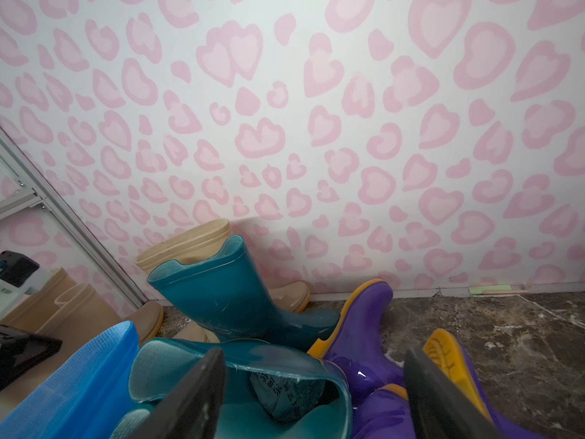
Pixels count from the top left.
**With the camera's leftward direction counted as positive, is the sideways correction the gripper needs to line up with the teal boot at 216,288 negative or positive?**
Positive

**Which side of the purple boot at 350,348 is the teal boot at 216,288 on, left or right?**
Left

